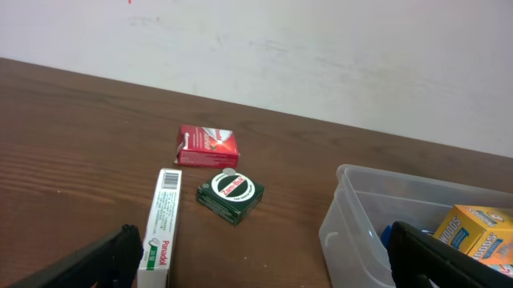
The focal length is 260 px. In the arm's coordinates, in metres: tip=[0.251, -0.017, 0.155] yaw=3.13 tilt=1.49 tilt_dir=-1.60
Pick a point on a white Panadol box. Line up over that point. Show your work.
White Panadol box: pixel (161, 227)
Going straight down, the gripper lands: below the image
Error right in the image ~ -0.056 m
Error up in the image ~ 0.092 m
Image right, in the arm's axes = (cos(yaw), sin(yaw)) = (cos(3.13), sin(3.13)) = (-1.000, 0.012)
Image up, in the arm's axes = (-sin(yaw), cos(yaw)) = (-0.012, -1.000)
Move = error right * image right + error up * image up = -0.056 * (-1.000, 0.012) + 0.092 * (-0.012, -1.000) = (0.055, -0.093) m
Goal = tip + move = (0.251, -0.017) + (0.055, -0.093) = (0.306, -0.110) m
Length of the move = sqrt(0.055**2 + (-0.093)**2) = 0.108 m
Already lined up (within 0.02 m)? 0.108 >= 0.02, so no
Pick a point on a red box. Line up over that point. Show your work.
Red box: pixel (207, 146)
Going straight down, the gripper lands: below the image
Error right in the image ~ -0.043 m
Error up in the image ~ 0.264 m
Image right, in the arm's axes = (cos(yaw), sin(yaw)) = (cos(3.13), sin(3.13)) = (-1.000, 0.012)
Image up, in the arm's axes = (-sin(yaw), cos(yaw)) = (-0.012, -1.000)
Move = error right * image right + error up * image up = -0.043 * (-1.000, 0.012) + 0.264 * (-0.012, -1.000) = (0.040, -0.265) m
Goal = tip + move = (0.251, -0.017) + (0.040, -0.265) = (0.291, -0.282) m
Length of the move = sqrt(0.040**2 + (-0.265)**2) = 0.268 m
Already lined up (within 0.02 m)? 0.268 >= 0.02, so no
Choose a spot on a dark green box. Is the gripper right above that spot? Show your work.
Dark green box: pixel (230, 194)
Going straight down, the gripper lands: below the image
Error right in the image ~ 0.002 m
Error up in the image ~ 0.179 m
Image right, in the arm's axes = (cos(yaw), sin(yaw)) = (cos(3.13), sin(3.13)) = (-1.000, 0.012)
Image up, in the arm's axes = (-sin(yaw), cos(yaw)) = (-0.012, -1.000)
Move = error right * image right + error up * image up = 0.002 * (-1.000, 0.012) + 0.179 * (-0.012, -1.000) = (-0.004, -0.179) m
Goal = tip + move = (0.251, -0.017) + (-0.004, -0.179) = (0.247, -0.196) m
Length of the move = sqrt((-0.004)**2 + (-0.179)**2) = 0.179 m
Lined up (within 0.02 m)? 0.179 >= 0.02, so no
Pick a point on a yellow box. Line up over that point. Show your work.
Yellow box: pixel (474, 230)
Going straight down, the gripper lands: below the image
Error right in the image ~ 0.270 m
Error up in the image ~ 0.134 m
Image right, in the arm's axes = (cos(yaw), sin(yaw)) = (cos(3.13), sin(3.13)) = (-1.000, 0.012)
Image up, in the arm's axes = (-sin(yaw), cos(yaw)) = (-0.012, -1.000)
Move = error right * image right + error up * image up = 0.270 * (-1.000, 0.012) + 0.134 * (-0.012, -1.000) = (-0.272, -0.131) m
Goal = tip + move = (0.251, -0.017) + (-0.272, -0.131) = (-0.021, -0.148) m
Length of the move = sqrt((-0.272)**2 + (-0.131)**2) = 0.302 m
Already lined up (within 0.02 m)? 0.302 >= 0.02, so no
